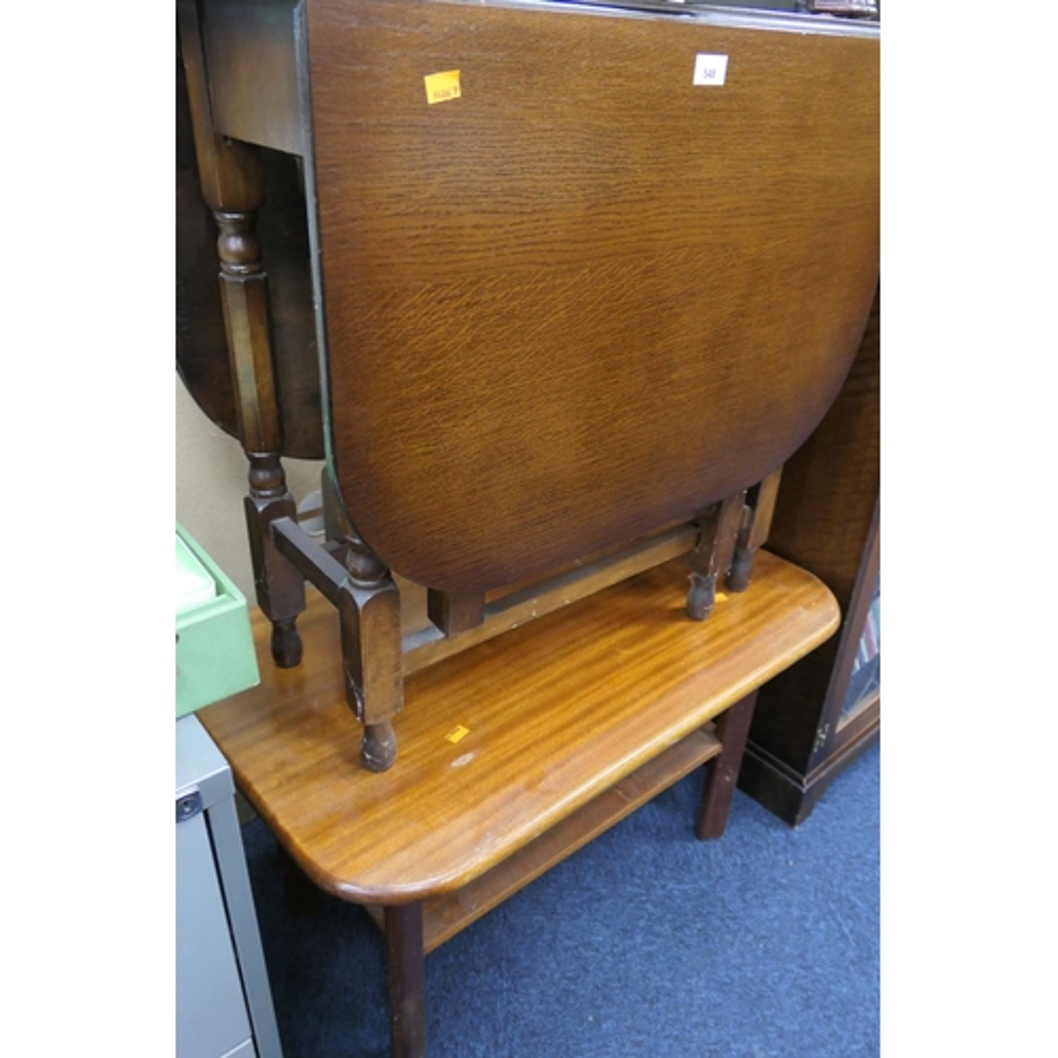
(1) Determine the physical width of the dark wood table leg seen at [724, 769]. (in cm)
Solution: 5.4 centimetres.
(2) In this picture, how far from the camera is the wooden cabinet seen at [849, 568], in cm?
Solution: 222.1 centimetres.
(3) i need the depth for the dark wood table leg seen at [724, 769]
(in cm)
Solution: 233.6 centimetres.
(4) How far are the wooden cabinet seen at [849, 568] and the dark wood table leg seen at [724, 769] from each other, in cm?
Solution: 44.2 centimetres.
